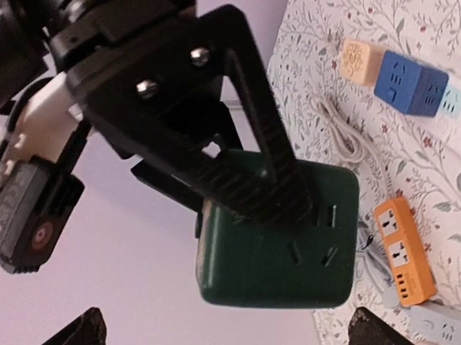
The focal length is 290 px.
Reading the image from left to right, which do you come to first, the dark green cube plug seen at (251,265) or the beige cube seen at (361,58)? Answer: the dark green cube plug
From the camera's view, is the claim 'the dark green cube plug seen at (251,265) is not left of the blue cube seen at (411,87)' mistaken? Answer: yes
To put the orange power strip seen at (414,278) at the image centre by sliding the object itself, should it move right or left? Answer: left
